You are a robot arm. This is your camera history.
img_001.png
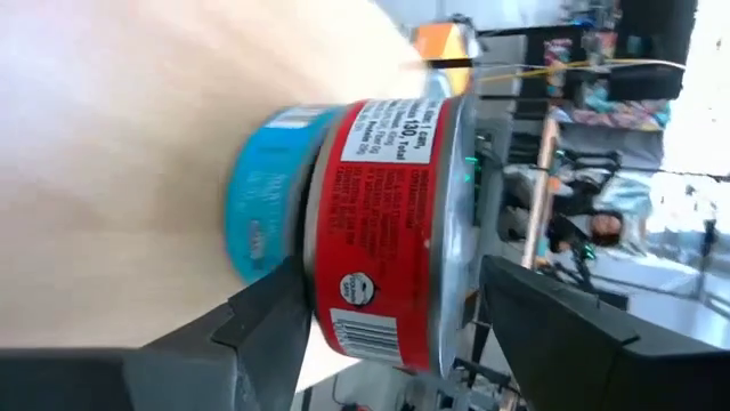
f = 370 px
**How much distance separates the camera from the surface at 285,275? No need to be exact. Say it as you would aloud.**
Four inches.

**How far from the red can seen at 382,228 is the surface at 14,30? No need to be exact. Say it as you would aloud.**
Three inches.

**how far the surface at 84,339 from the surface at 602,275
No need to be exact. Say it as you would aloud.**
One hundred seventy-five inches.

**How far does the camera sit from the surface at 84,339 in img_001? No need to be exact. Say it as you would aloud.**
Three inches.

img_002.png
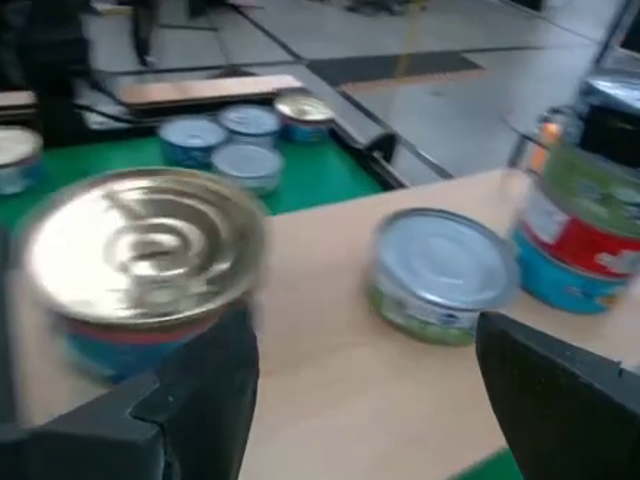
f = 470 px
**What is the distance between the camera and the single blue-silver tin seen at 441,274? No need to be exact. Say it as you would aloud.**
Ten inches.

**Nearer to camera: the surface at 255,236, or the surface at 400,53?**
The surface at 255,236.

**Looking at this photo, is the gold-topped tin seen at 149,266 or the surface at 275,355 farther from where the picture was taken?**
The surface at 275,355.

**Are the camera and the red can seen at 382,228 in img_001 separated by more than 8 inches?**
No.

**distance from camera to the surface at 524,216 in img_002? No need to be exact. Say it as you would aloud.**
Twelve inches.

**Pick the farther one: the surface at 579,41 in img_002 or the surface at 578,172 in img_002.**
The surface at 579,41 in img_002.

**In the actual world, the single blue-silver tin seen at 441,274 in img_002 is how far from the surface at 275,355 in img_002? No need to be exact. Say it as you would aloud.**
Four inches.

